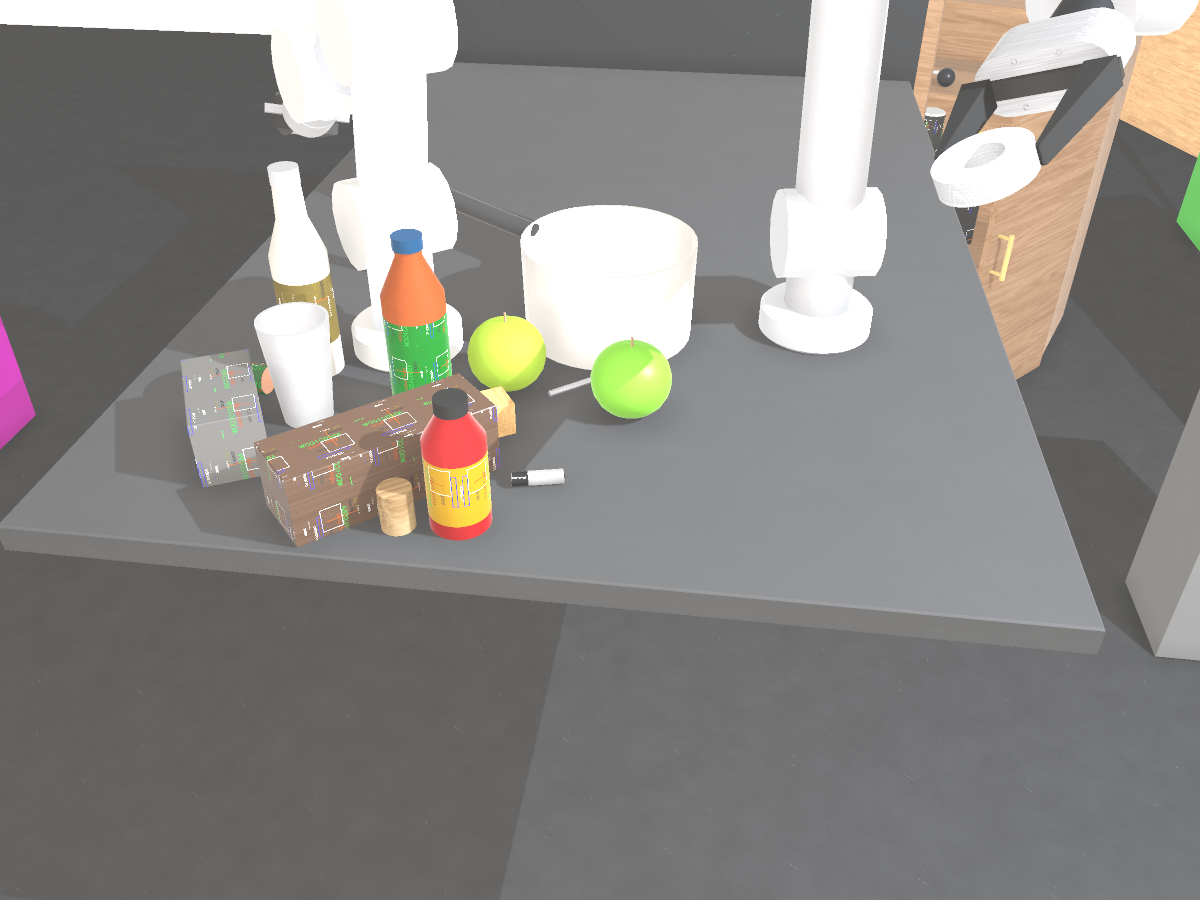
Q: For my depth test, please say which of the point at (250, 452) and the point at (547, 303) is the farther object.
A: The point at (547, 303).
Q: Does the point at (1054, 63) lie beyond 60 cm of the camera?
A: Yep.
Q: If I'm looking through this camera, how far away is the box at pixel (355, 458)?
A: 92.5 cm.
Q: Where along the depth axis is the bottle at pixel (456, 468), counting from the camera?
A: 90.0 cm.
Q: What's nearer the camera in this picture, the point at (1026, 44) or the point at (511, 363)?
A: The point at (1026, 44).
Q: Work out how far the point at (689, 267) is from the camera's viewpoint.
A: 116.7 cm.
Q: Looking at this photo, what's the depth of the point at (612, 268)?
A: 132.2 cm.
